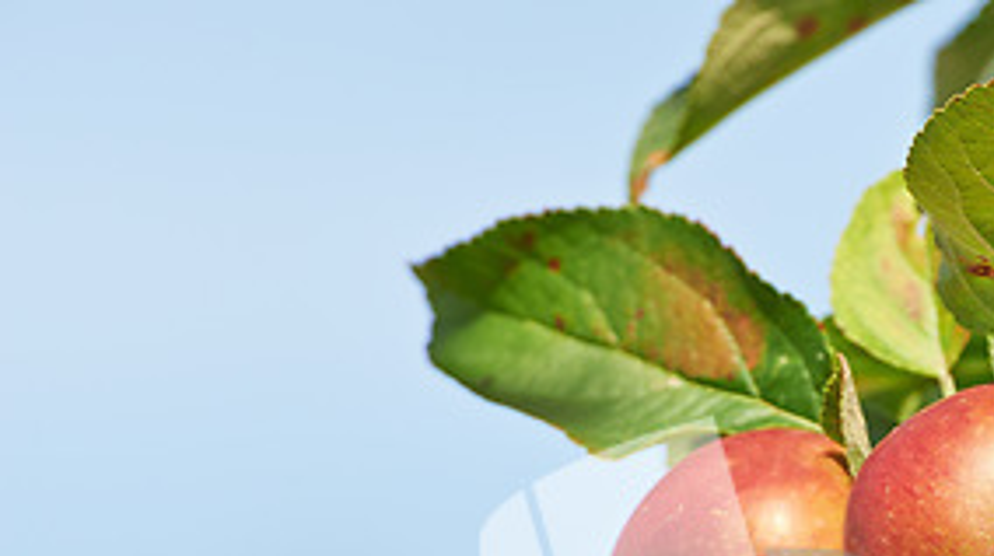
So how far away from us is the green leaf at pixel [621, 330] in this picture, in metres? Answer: Approx. 0.576 meters
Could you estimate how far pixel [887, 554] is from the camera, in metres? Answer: Approx. 0.512 meters
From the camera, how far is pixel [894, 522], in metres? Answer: Approx. 0.512 meters
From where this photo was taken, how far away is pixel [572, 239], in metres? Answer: Approx. 0.570 meters
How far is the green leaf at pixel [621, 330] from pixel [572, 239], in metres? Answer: Approx. 0.021 meters
